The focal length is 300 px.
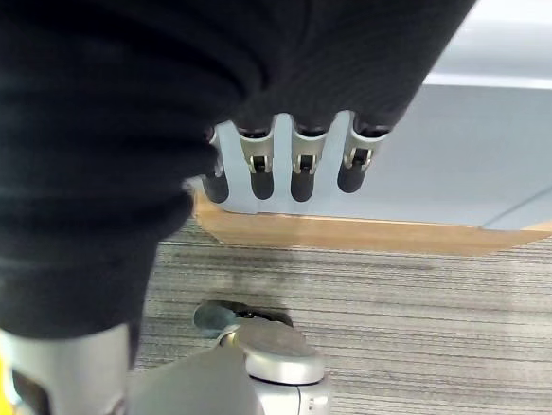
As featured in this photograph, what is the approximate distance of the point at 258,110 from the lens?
0.110 m

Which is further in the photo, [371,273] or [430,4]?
[371,273]

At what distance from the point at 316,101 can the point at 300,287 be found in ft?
1.664

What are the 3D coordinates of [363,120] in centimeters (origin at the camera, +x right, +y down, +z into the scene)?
(3.3, -3.3, 11.9)

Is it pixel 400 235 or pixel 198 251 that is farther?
pixel 198 251

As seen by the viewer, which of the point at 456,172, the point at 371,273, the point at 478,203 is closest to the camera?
the point at 456,172

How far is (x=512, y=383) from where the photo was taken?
1.699 feet

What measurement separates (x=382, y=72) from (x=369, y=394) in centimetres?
58.5

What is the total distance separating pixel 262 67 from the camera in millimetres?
72

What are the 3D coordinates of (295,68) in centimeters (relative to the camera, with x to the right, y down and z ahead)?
(0.5, -3.7, 8.3)

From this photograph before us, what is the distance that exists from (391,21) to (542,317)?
70.3 cm

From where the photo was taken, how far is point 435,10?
6.7 cm

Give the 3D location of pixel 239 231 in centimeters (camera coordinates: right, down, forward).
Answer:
(-6.3, 4.2, 50.4)

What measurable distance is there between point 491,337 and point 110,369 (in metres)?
0.661

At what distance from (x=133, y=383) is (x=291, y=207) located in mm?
289

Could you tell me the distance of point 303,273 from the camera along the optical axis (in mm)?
578

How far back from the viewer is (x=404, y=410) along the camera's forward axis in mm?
509

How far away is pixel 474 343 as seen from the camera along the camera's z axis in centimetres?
53.9

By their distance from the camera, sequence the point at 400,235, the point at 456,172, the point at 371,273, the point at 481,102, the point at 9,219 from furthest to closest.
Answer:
the point at 371,273 > the point at 400,235 > the point at 456,172 > the point at 481,102 > the point at 9,219

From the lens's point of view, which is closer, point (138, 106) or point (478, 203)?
point (138, 106)

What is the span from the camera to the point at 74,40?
43 mm

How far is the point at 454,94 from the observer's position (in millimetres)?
180

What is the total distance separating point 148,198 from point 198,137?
18 millimetres
